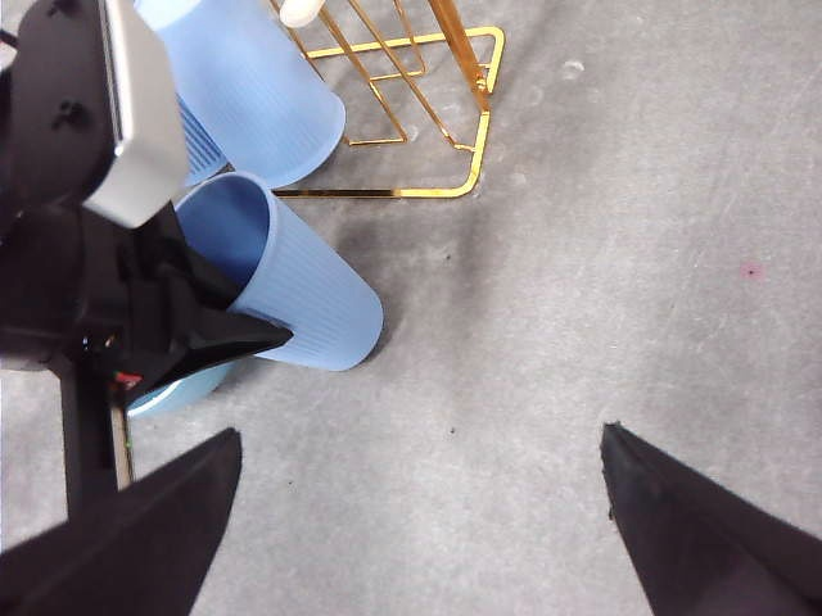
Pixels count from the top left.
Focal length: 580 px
sideways alignment to the cup at x=310, y=289 (inches; count right as positive):
-2
